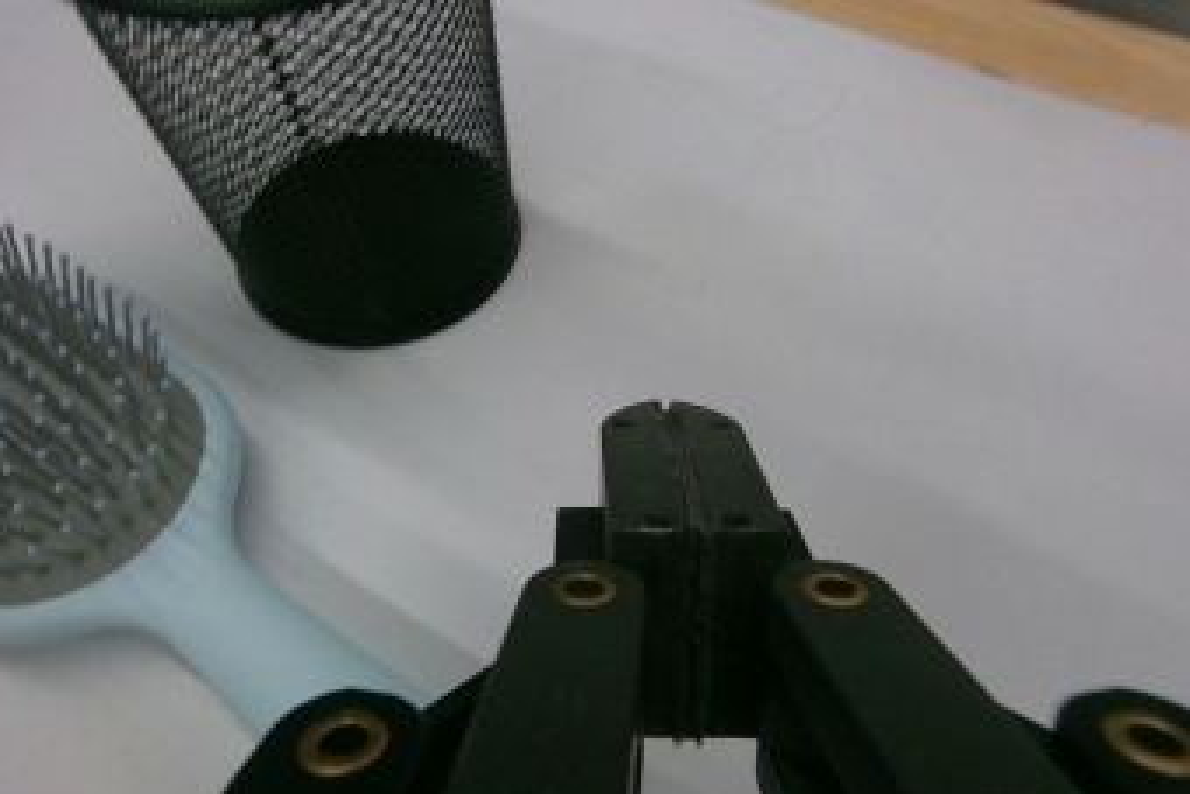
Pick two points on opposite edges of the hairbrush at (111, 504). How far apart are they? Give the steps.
Actual size ≈ 7.1 cm
Edge pixels: (7, 641), (207, 380)
Size in pixels = √((207 - 7)² + (641 - 380)²) = 329 px
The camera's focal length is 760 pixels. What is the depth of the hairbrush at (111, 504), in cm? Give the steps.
Depth = focal length · actual size / size in pixels = 760 · 7.1 / 329 = 16.4 cm
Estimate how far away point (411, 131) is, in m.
0.159
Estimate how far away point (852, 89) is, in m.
0.262
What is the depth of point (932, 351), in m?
0.203
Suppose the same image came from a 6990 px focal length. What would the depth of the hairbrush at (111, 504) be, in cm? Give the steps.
Depth = focal length · actual size / size in pixels = 6990 · 7.1 / 329 = 150.8 cm
